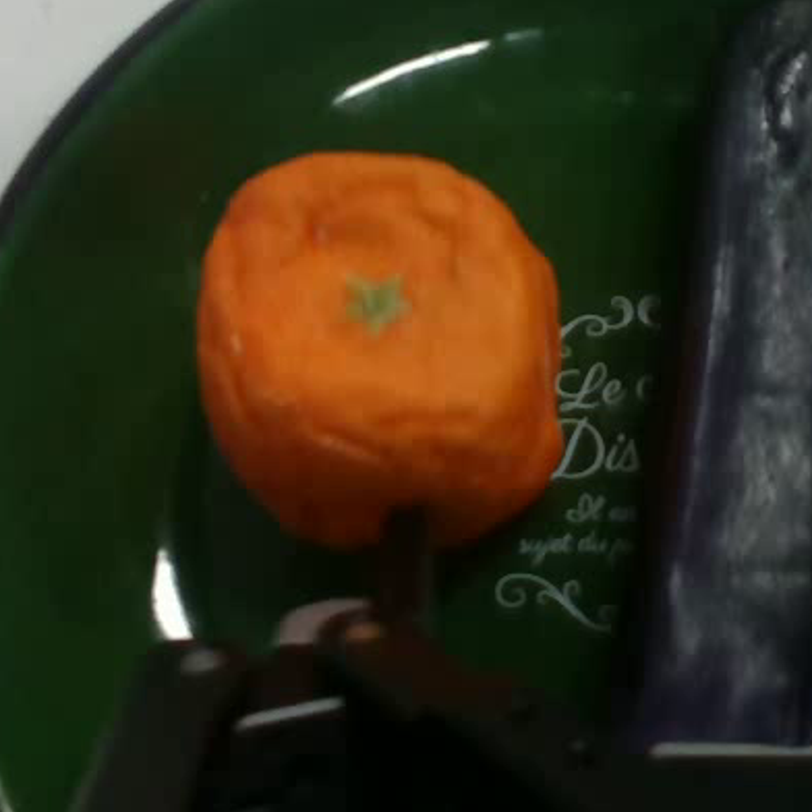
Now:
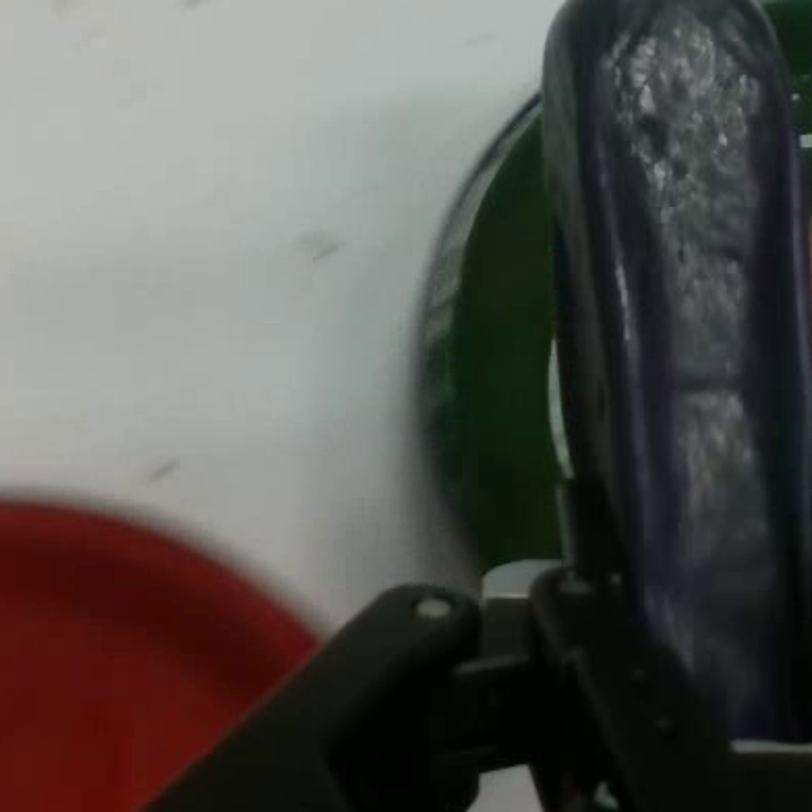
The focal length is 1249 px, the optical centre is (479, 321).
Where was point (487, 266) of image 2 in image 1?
[46, 296]
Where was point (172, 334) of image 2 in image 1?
out of view
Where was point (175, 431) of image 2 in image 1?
out of view
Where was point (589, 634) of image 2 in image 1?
on the gripper
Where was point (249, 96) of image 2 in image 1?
out of view
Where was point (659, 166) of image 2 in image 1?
moved
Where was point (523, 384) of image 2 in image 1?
[100, 481]
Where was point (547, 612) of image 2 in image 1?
on the gripper
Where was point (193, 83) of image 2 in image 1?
out of view
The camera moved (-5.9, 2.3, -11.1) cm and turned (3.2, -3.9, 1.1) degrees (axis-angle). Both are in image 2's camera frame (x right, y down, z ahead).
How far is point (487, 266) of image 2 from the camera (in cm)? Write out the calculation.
Match in image 1: (46, 296)
Lens distortion: small
With the camera's turn undone = (46, 296) rotated by (-3.2, 3.9, -1.1) degrees = (139, 373)
Disparity in x = 139 - 487 = -348 px
Pixels from centre = 139 - 479 = -340 px
Depth = (focal length * move right - pixels from centre * move ahead) / disparity = (1249 * (-5.9) - (-340) * (-11.1)) / (-348) = (-7369.1 - 3774) / (-348) = -11143.1 / (-348) = 32.0 cm
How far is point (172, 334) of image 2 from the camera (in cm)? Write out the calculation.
Match in image 1: out of view, so can't triangulate
Depth: about 35.5 cm
